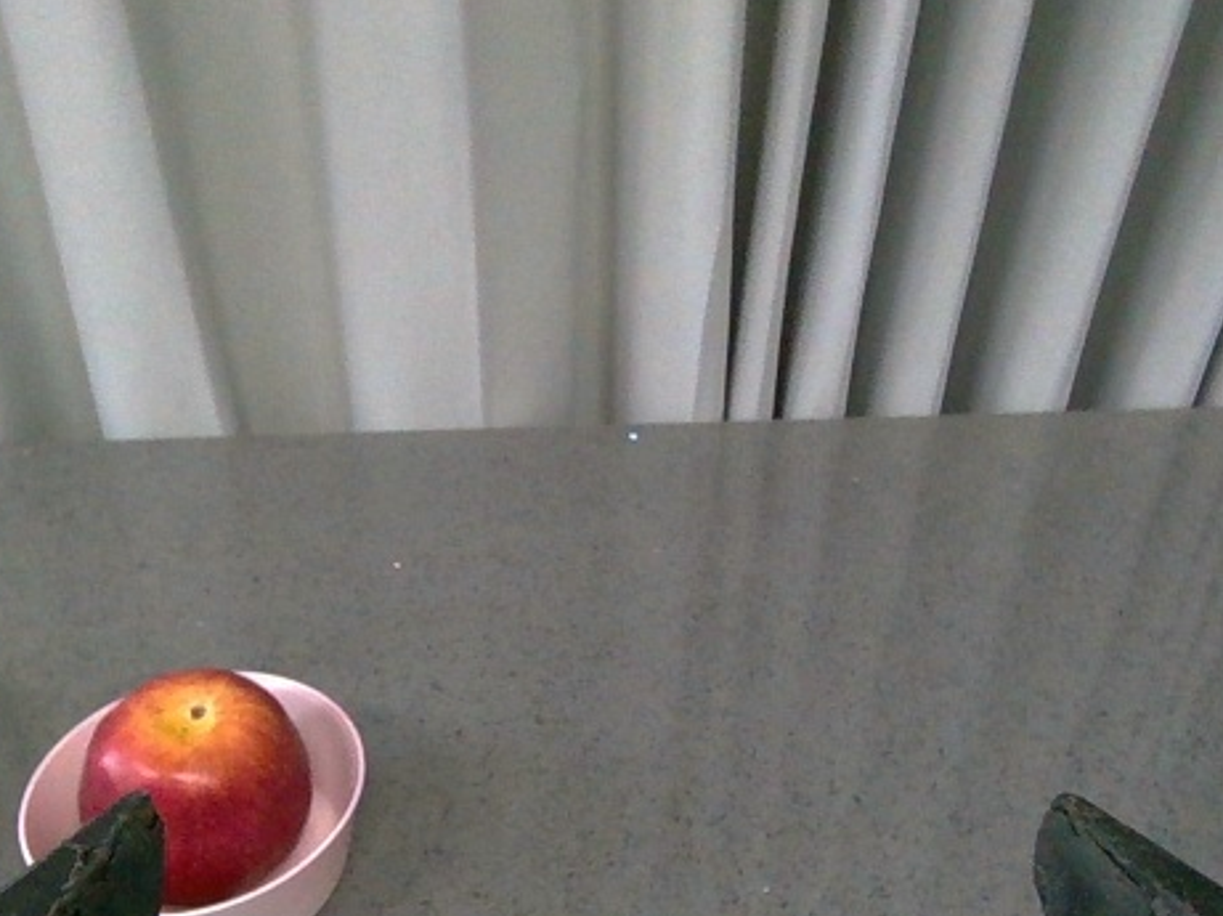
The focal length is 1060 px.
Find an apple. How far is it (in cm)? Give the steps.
Position in the image: (202, 739)
Opposite edges: (120, 703), (280, 858)
Size in pixels = √((280 − 120)² + (858 − 703)²) = 223 px
Physical size ≈ 7.8 cm
Distance = focal length × physical size / size in pixels = 1060 × 7.8 / 223 = 37.1 cm
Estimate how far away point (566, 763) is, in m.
0.451
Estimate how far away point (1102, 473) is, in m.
0.681
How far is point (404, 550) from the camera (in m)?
0.604
